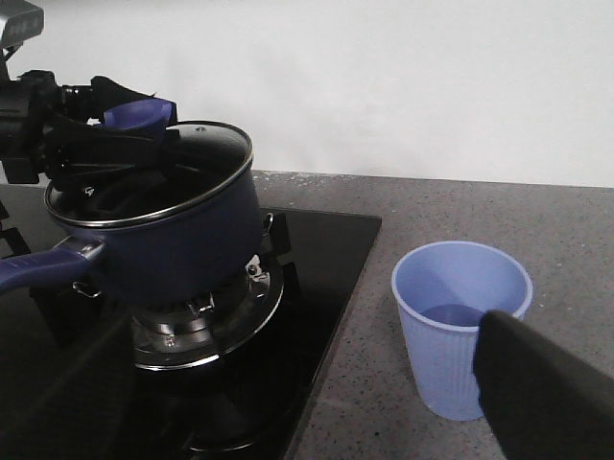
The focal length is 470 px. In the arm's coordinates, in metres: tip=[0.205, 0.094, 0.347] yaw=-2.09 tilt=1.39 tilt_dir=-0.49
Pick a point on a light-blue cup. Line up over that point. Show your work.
Light-blue cup: pixel (451, 334)
Where the gripper would land: below the picture
Gap right in the picture ≈ 0.060 m
Gap up in the picture ≈ 0.105 m
Picture right, in the arm's axes = (cos(yaw), sin(yaw)) = (cos(-2.09), sin(-2.09)) = (-0.496, -0.868)
Picture up, in the arm's axes = (-sin(yaw), cos(yaw)) = (0.868, -0.496)
Move = gap right × picture right + gap up × picture up = 0.060 × (-0.496, -0.868) + 0.105 × (0.868, -0.496) = (0.061, -0.104) m
New position = tip + move = (0.205, 0.094) + (0.061, -0.104) = (0.266, -0.010) m
Distance to move = √(0.061² + (-0.104)²) = 0.121 m
Lined up before the move (within 0.02 m)? 0.121 ≥ 0.02, so no
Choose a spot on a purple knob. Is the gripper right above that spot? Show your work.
Purple knob: pixel (138, 115)
Where the gripper would land: below the picture
Gap right in the picture ≈ -0.127 m
Gap up in the picture ≈ 0.262 m
Picture right, in the arm's axes = (cos(yaw), sin(yaw)) = (cos(-2.09), sin(-2.09)) = (-0.496, -0.868)
Picture up, in the arm's axes = (-sin(yaw), cos(yaw)) = (0.868, -0.496)
Move = gap right × picture right + gap up × picture up = -0.127 × (-0.496, -0.868) + 0.262 × (0.868, -0.496) = (0.290, -0.020) m
New position = tip + move = (0.205, 0.094) + (0.290, -0.020) = (0.495, 0.074) m
Distance to move = √(0.290² + (-0.020)²) = 0.291 m
Lined up (within 0.02 m)? 0.291 ≥ 0.02, so no
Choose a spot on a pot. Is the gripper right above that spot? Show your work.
Pot: pixel (172, 248)
Where the gripper would land: below the picture
Gap right in the picture ≈ -0.106 m
Gap up in the picture ≈ 0.181 m
Picture right, in the arm's axes = (cos(yaw), sin(yaw)) = (cos(-2.09), sin(-2.09)) = (-0.496, -0.868)
Picture up, in the arm's axes = (-sin(yaw), cos(yaw)) = (0.868, -0.496)
Move = gap right × picture right + gap up × picture up = -0.106 × (-0.496, -0.868) + 0.181 × (0.868, -0.496) = (0.210, 0.002) m
New position = tip + move = (0.205, 0.094) + (0.210, 0.002) = (0.415, 0.096) m
Distance to move = √(0.210² + 0.002²) = 0.210 m
Lined up (within 0.02 m)? 0.210 ≥ 0.02, so no
